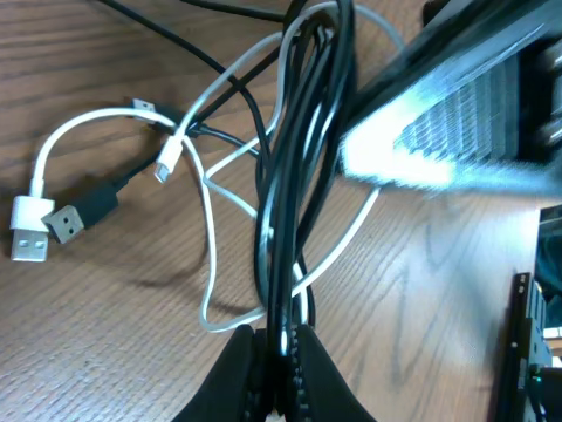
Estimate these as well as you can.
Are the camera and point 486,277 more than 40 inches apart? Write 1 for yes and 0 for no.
0
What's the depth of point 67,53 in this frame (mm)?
190 millimeters.
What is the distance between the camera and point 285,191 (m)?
0.095 meters.
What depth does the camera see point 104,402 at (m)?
0.159 meters.
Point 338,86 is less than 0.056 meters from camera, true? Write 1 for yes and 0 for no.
0
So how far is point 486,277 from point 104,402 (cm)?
49.6 centimeters.
